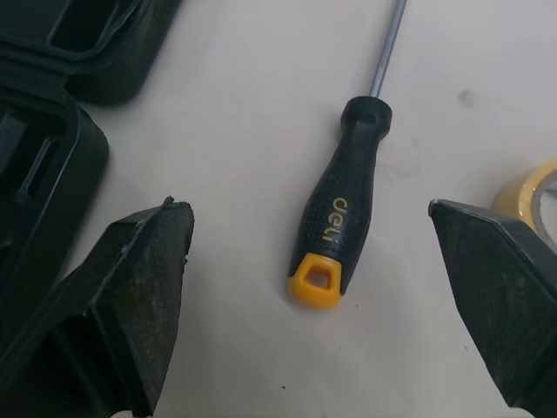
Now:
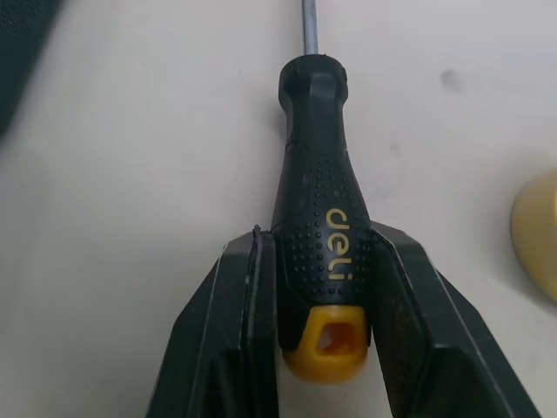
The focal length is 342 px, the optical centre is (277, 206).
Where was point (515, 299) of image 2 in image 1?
hidden
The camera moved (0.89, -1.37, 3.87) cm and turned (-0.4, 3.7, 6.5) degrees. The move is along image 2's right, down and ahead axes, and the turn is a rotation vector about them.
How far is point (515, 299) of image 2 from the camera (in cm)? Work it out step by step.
In image 1: hidden, so can't triangulate
Estimated depth ≈ 10.0 cm
